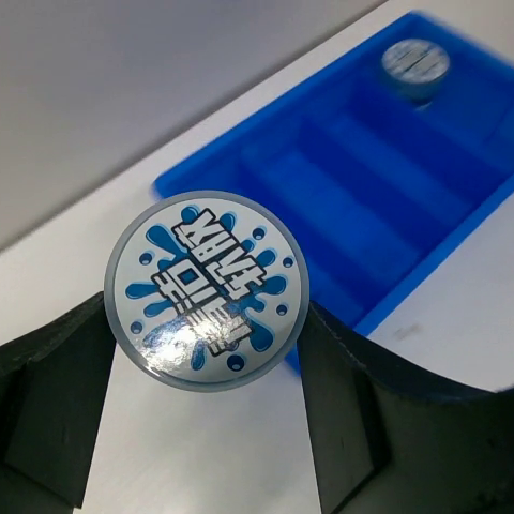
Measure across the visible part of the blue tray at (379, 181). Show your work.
Physical size ≈ 19.5 cm
Opposite edges: (301, 83), (458, 244)
Size in pixels = √((458 - 301)² + (244 - 83)²) = 225 px
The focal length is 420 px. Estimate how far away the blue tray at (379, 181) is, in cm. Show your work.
Distance = focal length · physical size / size in pixels = 420 · 19.5 / 225 = 36.4 cm
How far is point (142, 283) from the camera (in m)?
0.126
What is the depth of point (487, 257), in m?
0.397
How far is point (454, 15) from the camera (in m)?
0.563
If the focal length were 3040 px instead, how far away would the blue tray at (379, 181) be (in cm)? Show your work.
Distance = focal length · physical size / size in pixels = 3040 · 19.5 / 225 = 263.5 cm
